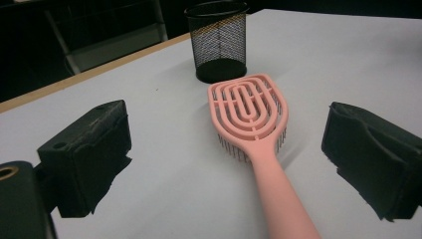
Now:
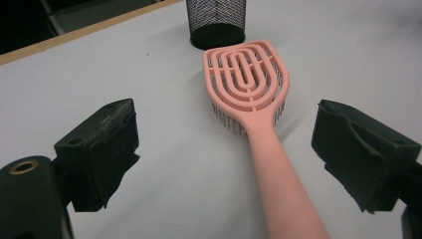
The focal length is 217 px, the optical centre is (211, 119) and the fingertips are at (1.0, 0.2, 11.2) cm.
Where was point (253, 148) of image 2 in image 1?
[257, 175]
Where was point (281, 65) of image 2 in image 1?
[280, 96]
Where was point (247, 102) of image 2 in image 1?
[250, 131]
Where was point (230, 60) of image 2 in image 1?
[233, 93]
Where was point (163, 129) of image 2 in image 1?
[170, 159]
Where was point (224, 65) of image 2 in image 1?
[227, 97]
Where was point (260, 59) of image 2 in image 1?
[260, 91]
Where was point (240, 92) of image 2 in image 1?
[243, 122]
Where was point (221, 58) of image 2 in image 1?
[225, 91]
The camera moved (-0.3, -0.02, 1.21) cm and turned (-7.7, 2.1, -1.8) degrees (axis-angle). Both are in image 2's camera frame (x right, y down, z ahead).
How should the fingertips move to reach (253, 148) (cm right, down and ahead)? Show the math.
Match in image 1: (257, 175)
Lens distortion: small
Without the rotation = (257, 175) rotated by (7.7, -2.1, 1.8) degrees = (246, 146)
Disparity in x = 246 - 253 = -7 px, too small to triangulate
Depth by eye ≈ 15.3 cm
Right of the camera = (x - centre x) * depth / focal length = (253 - 211) * 15.3 / 217 = 3.0 cm
Down from the camera = (y - centre y) * depth / focal length = (148 - 119) * 15.3 / 217 = 2.0 cm
Offset = (right, down, depth) - fingertips = (3.0, 2.0, 15.3) - (1.0, 0.2, 11.2) = (2.0, 1.8, 4.1) cm
Between the fingers? no
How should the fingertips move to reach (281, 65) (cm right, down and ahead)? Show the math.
Match in image 1: (280, 96)
Lens distortion: small
Without the rotation = (280, 96) rotated by (7.7, -2.1, 1.8) degrees = (274, 68)
Disparity in x = 274 - 281 = -7 px, too small to triangulate
Depth by eye ≈ 19.9 cm
Right of the camera = (x - centre x) * depth / focal length = (281 - 211) * 19.9 / 217 = 6.4 cm
Down from the camera = (y - centre y) * depth / focal length = (65 - 119) * 19.9 / 217 = -5.0 cm
Offset = (right, down, depth) - fingertips = (6.4, -5.0, 19.9) - (1.0, 0.2, 11.2) = (5.4, -5.2, 8.7) cm
Between the fingers? no
